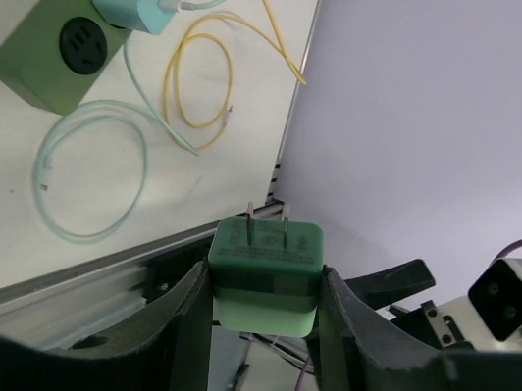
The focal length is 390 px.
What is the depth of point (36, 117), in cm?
27.9
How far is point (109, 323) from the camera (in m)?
0.430
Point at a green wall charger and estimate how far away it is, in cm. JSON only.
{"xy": [267, 257], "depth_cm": 13.5}
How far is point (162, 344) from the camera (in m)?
0.075
